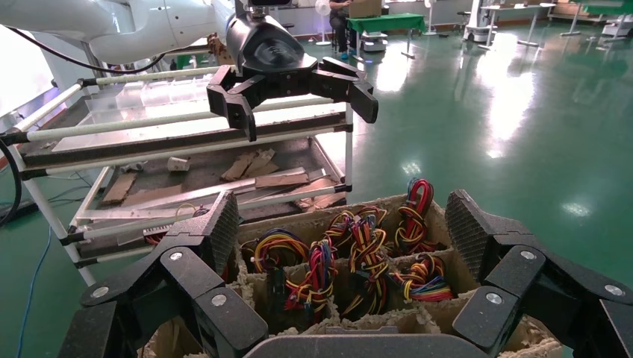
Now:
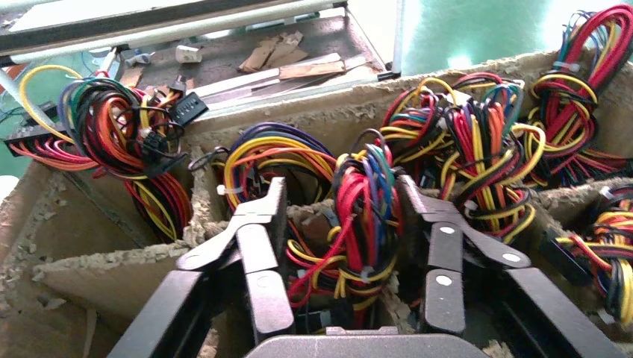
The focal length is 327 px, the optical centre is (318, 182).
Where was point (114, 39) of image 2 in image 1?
[133, 158]
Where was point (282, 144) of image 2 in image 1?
[281, 237]
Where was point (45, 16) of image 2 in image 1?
[77, 142]
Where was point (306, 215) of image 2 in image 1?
[292, 270]
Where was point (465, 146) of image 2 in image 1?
[357, 238]
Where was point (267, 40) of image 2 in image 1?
[245, 155]
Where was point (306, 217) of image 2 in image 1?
[292, 271]
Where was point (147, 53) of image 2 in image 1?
[140, 161]
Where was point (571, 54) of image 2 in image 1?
[411, 196]
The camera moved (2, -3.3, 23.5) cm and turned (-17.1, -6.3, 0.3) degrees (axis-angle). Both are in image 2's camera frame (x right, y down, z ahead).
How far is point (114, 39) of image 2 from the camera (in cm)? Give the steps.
Same point in image 1: (133, 158)
Lens distortion: small
Without the rotation = (133, 158) rotated by (17.1, 6.3, -0.3) degrees = (167, 60)
Disparity in x = 167 − 114 = 53 px
Pixels from centre = 167 − 318 = -151 px
Depth = (focal length × move right − pixels from centre × move ahead) / disparity = (327 × 2 − (-151) × 23.5) / 53 = (654 − (-3548.5)) / 53 = 4202.5 / 53 = 79.3 cm
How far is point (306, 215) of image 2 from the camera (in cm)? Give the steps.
Same point in image 1: (292, 270)
Lens distortion: small
Without the rotation = (292, 270) rotated by (17.1, 6.3, -0.3) degrees = (329, 170)
Disparity in y = 170 − 215 = -45 px
Pixels from centre = 170 − 182 = -12 px
Depth = (focal length × move down − pixels from centre × move ahead) / disparity = (327 × (-3.3) − (-12) × 23.5) / (-45) = (-1079.1 − (-282)) / (-45) = -797.1 / (-45) = 17.7 cm
